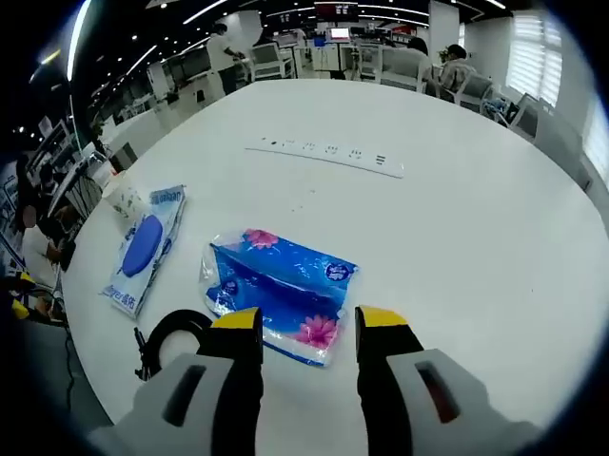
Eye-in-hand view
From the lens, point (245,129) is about 42.8 cm away.
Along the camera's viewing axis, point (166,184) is 33.5 cm out.
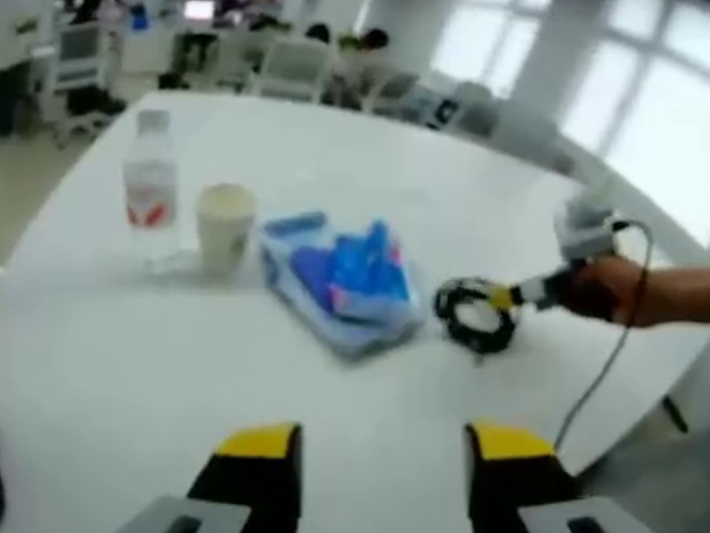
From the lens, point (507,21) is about 282.8 cm away.
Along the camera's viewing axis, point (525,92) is 275.5 cm out.
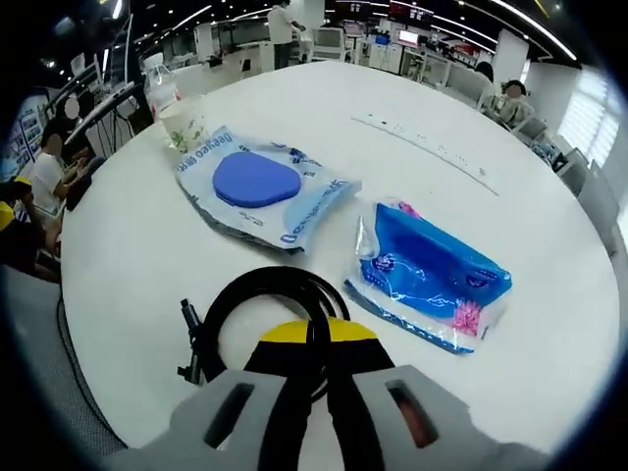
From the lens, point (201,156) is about 22.8 cm away.
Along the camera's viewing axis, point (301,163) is 23.1 cm out.
